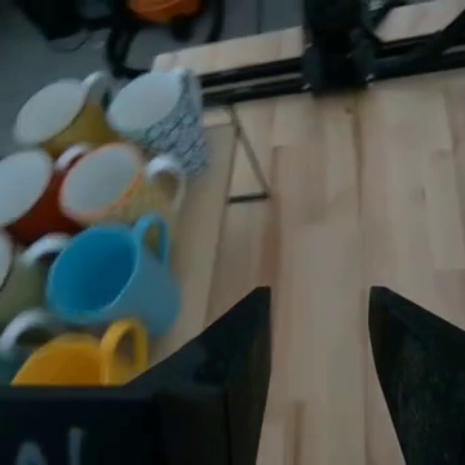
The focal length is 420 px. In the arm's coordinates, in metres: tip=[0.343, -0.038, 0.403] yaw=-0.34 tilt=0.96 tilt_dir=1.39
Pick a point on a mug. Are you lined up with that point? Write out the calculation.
Mug: at (80, 361)
Spot straight below the gripper: below the image
Error right in the image ≈ -0.214 m
Error up in the image ≈ 0.055 m
Image right, in the arm's axes = (cos(yaw), sin(yaw)) = (cos(-0.34), sin(-0.34)) = (0.943, -0.333)
Image up, in the arm's axes = (-sin(yaw), cos(yaw)) = (0.333, 0.943)
Move = error right * image right + error up * image up = -0.214 * (0.943, -0.333) + 0.055 * (0.333, 0.943) = (-0.183, 0.123) m
Target = tip + move = (0.343, -0.038) + (-0.183, 0.123) = (0.160, 0.085) m
Length of the move = sqrt((-0.183)^2 + 0.123^2) = 0.220 m
Lined up (within 0.02 m)? 0.220 >= 0.02, so no
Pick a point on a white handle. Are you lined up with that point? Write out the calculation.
White handle: at (51, 244)
Spot straight below the gripper: below the image
Error right in the image ≈ -0.262 m
Error up in the image ≈ 0.156 m
Image right, in the arm's axes = (cos(yaw), sin(yaw)) = (cos(-0.34), sin(-0.34)) = (0.943, -0.333)
Image up, in the arm's axes = (-sin(yaw), cos(yaw)) = (0.333, 0.943)
Move = error right * image right + error up * image up = -0.262 * (0.943, -0.333) + 0.156 * (0.333, 0.943) = (-0.195, 0.234) m
Target = tip + move = (0.343, -0.038) + (-0.195, 0.234) = (0.148, 0.196) m
Length of the move = sqrt((-0.195)^2 + 0.234^2) = 0.305 m
Lined up (within 0.02 m)? 0.305 >= 0.02, so no
